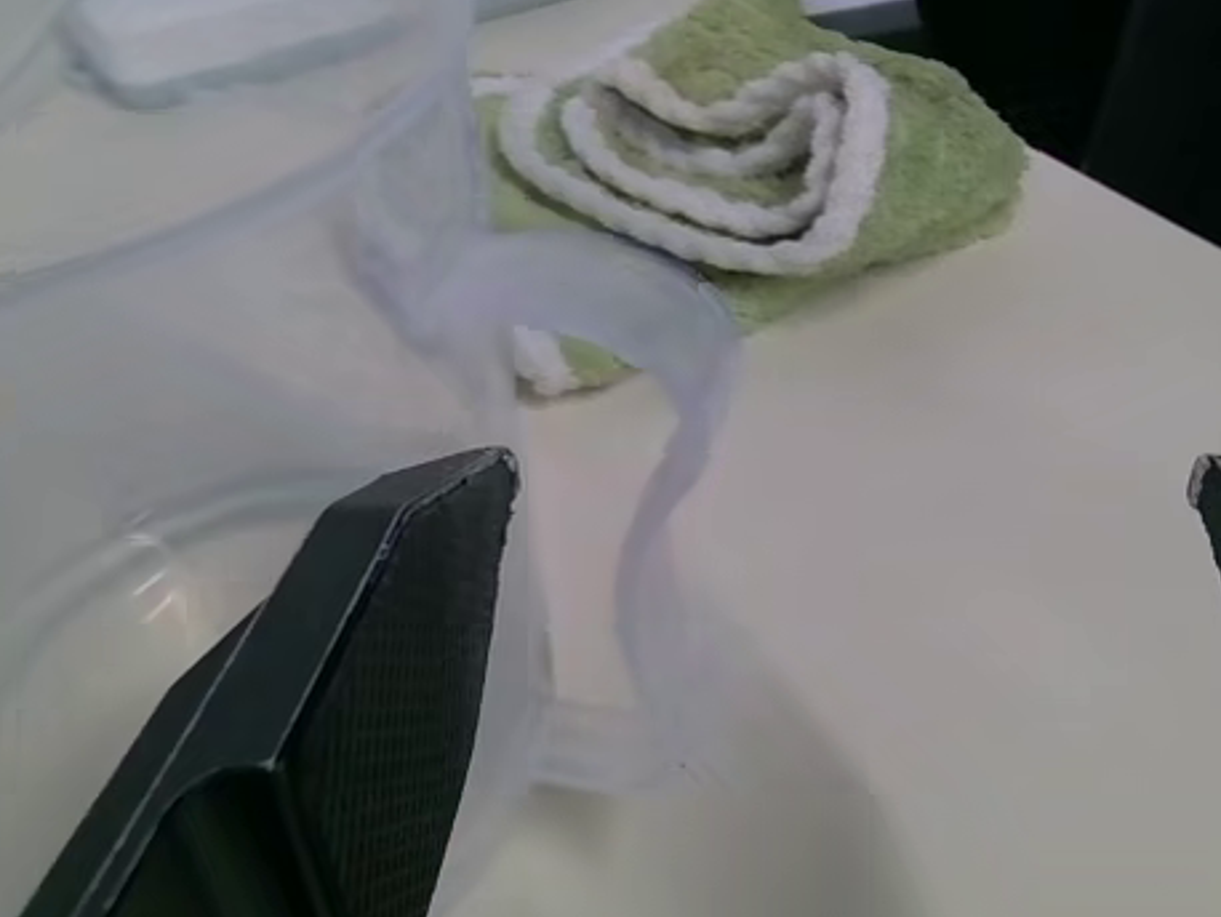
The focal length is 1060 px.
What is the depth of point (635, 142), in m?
0.27
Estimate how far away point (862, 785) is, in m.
0.16
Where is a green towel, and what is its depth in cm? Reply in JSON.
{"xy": [785, 155], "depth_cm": 25.2}
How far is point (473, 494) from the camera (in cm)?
8.7
